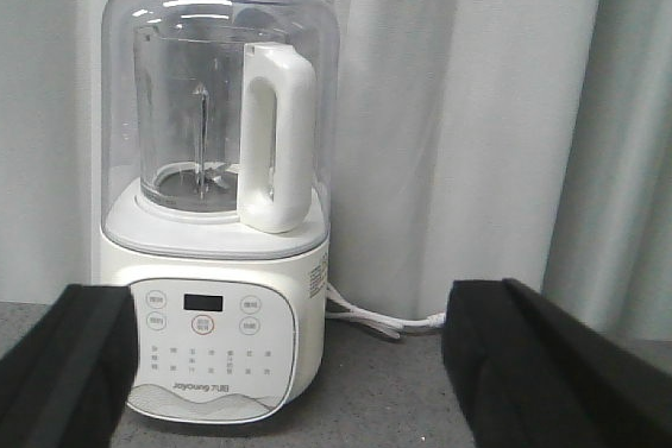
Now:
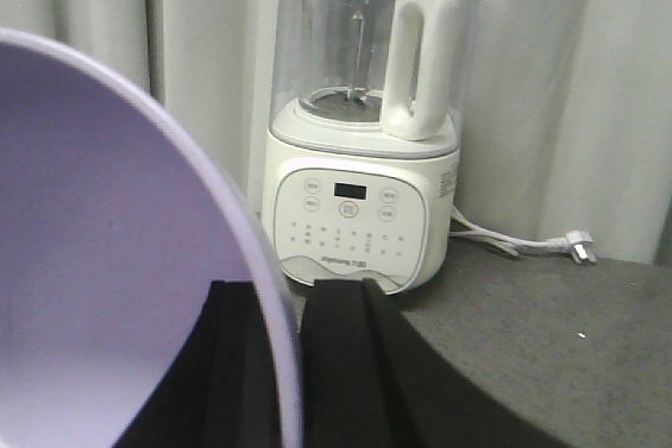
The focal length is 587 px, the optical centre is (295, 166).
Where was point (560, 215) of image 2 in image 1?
[440, 287]
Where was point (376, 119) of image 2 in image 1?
[232, 206]
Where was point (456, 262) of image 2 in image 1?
[335, 353]
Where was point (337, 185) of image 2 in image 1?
[186, 297]
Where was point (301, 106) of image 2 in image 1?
[142, 192]
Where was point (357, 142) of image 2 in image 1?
[209, 240]
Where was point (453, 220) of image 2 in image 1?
[329, 302]
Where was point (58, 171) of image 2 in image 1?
out of view
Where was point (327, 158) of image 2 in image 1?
[173, 265]
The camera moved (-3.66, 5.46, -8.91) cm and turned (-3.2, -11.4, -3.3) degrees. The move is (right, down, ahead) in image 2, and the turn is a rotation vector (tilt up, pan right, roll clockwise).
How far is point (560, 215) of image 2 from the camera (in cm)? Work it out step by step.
Same point in image 1: (440, 287)
Lens distortion: small
Without the rotation = (440, 287) rotated by (3.2, 11.4, 3.3) degrees = (563, 273)
Shift in y = 273 − 215 = 58 px
Pixels from centre = 273 − 166 = 107 px
Depth = (focal length × move down − pixels from centre × move ahead) / shift = (587 × 5.46 − 107 × (-8.91)) / 58 = (3205.02 − (-953.37)) / 58 = 4158.39 / 58 = 71.7 cm
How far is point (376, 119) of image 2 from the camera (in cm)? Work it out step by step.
Same point in image 1: (232, 206)
Lens distortion: small
Without the rotation = (232, 206) rotated by (3.2, 11.4, 3.3) degrees = (348, 173)
Shift in y = 173 − 119 = 54 px
Pixels from centre = 173 − 166 = 7 px
Depth = (focal length × move down − pixels from centre × move ahead) / shift = (587 × 5.46 − 7 × (-8.91)) / 54 = (3205.02 − (-62.37)) / 54 = 3267.39 / 54 = 60.5 cm
